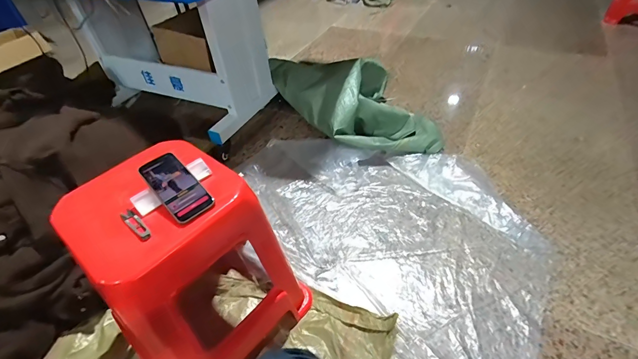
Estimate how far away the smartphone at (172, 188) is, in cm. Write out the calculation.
Edges: (147, 163), (186, 222)
Actual size across the view ≈ 13.6 cm
Size in the image = √((186 - 147)² + (222 - 163)²) = 71 px
Focal length ≈ 330 px
Distance from the camera = focal length · actual size / size in the image = 330 · 13.6 / 71 = 63.2 cm
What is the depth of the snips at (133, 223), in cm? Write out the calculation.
Edges: (125, 211), (147, 239)
Actual size across the view ≈ 6.4 cm
Size in the image = √((147 - 125)² + (239 - 211)²) = 36 px
Distance from the camera = focal length · actual size / size in the image = 330 · 6.4 / 36 = 58.7 cm
